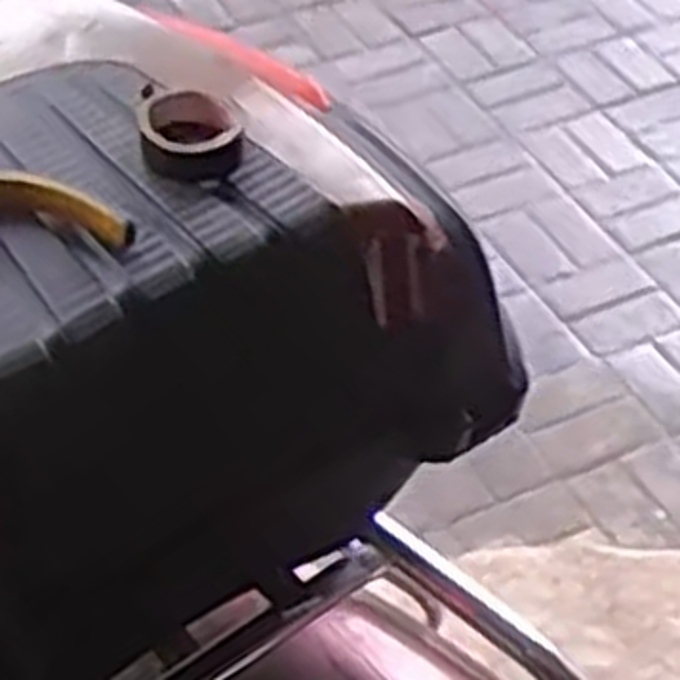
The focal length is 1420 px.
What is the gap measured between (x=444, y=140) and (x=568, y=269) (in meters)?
0.444

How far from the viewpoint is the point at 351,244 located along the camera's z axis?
61.7 centimetres

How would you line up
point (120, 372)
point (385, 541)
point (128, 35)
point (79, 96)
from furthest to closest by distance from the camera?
point (385, 541) > point (128, 35) > point (79, 96) > point (120, 372)

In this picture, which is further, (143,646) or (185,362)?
(143,646)

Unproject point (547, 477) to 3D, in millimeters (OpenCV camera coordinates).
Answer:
(325, 215, 2223)

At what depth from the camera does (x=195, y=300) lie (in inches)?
23.16

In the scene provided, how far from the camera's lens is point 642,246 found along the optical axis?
273.9 centimetres

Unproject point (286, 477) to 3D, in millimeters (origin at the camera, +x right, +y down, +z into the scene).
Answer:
(-25, 65, 669)

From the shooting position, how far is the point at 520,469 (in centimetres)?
221.8

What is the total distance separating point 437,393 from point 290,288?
0.107 m

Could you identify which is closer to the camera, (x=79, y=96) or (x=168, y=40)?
(x=79, y=96)

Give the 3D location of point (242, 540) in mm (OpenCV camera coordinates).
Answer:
(-49, 101, 712)

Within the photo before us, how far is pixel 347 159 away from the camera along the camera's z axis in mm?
674

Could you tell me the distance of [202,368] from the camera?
60.7cm

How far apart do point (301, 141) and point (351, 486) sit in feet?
0.590

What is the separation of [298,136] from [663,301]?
201.1 cm

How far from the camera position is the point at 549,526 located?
2151 mm

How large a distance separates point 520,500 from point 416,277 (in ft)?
5.229

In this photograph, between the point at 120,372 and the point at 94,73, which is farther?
the point at 94,73

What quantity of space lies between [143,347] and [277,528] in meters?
0.181

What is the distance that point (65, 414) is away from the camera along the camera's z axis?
1.915 feet

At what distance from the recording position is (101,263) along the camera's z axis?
1.929ft

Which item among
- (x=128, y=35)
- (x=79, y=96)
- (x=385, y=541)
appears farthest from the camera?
(x=385, y=541)
